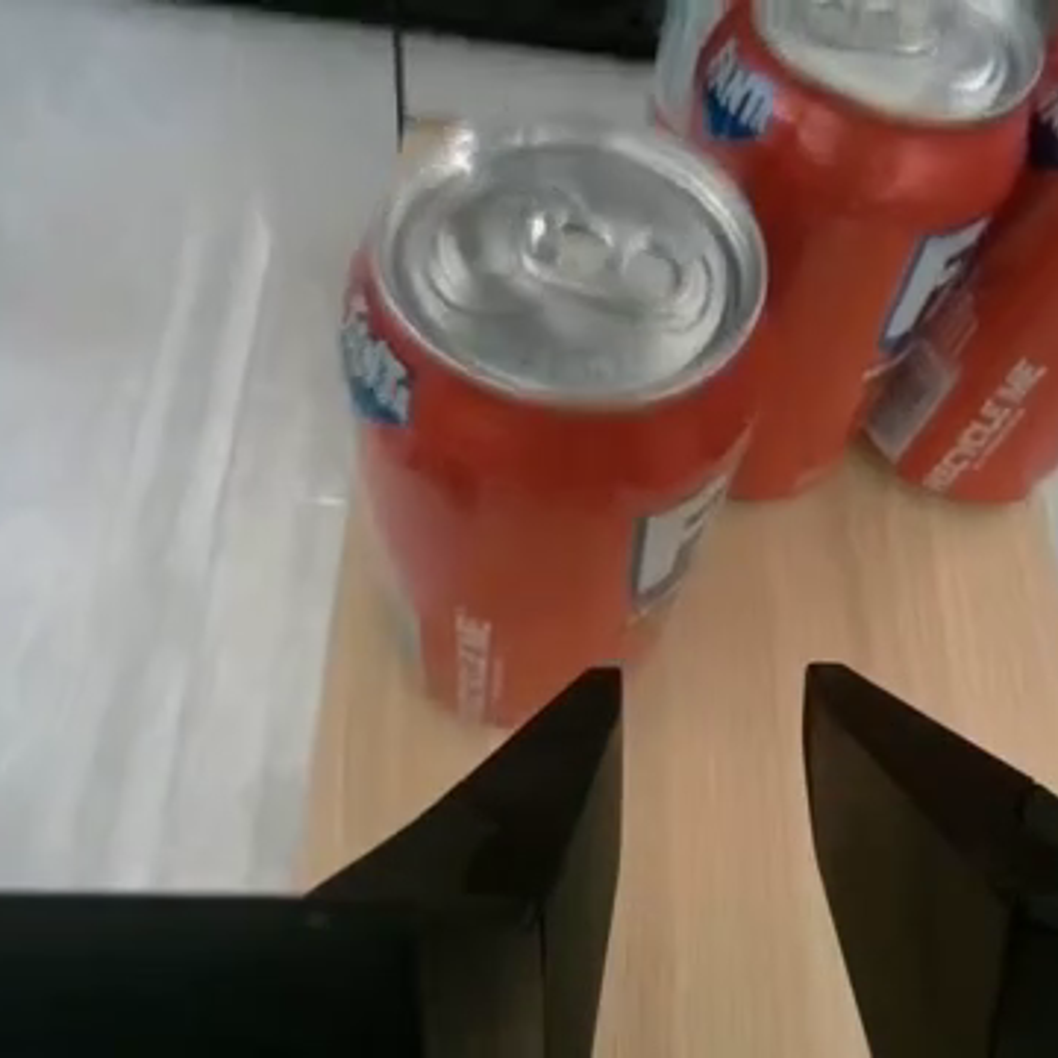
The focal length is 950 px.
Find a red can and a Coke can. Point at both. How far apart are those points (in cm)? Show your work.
Red can: at (859, 104), depth ≈ 15.8 cm
Coke can: at (559, 268), depth ≈ 12.2 cm
Offset in the image plane ≈ 6.1 cm
Depth offset = 15.8 − 12.2 = 3.6 cm
Straight-line distance = √(offset in the image plane² + depth offset²) = √(6.1² + 3.6²) = 7.1 cm
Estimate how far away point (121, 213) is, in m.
0.34
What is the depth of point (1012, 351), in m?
0.21
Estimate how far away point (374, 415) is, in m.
0.13
